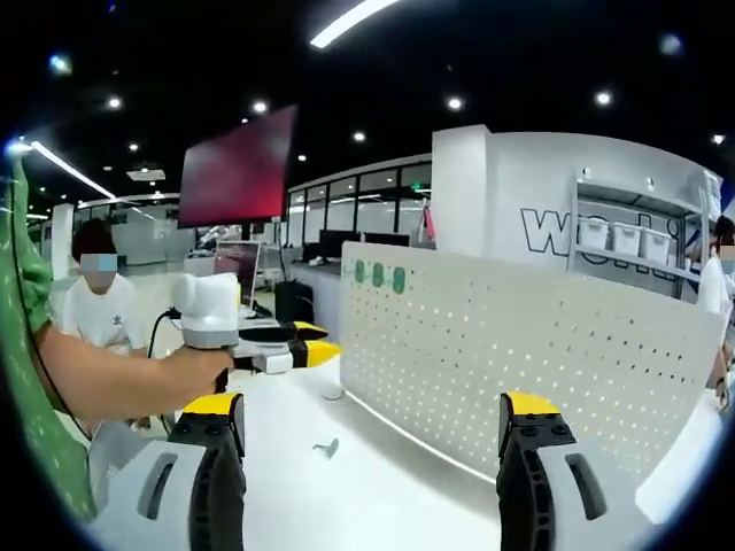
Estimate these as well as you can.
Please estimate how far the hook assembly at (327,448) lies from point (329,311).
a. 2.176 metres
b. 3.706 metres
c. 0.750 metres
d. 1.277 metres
a. 2.176 metres
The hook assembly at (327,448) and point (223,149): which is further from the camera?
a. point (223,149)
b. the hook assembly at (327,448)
a. point (223,149)
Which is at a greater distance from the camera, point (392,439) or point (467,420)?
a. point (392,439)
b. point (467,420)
a. point (392,439)
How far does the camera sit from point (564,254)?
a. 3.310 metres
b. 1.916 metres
b. 1.916 metres
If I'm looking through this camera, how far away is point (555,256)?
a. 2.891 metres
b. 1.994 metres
b. 1.994 metres
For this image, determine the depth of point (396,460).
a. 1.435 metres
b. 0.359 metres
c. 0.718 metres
b. 0.359 metres
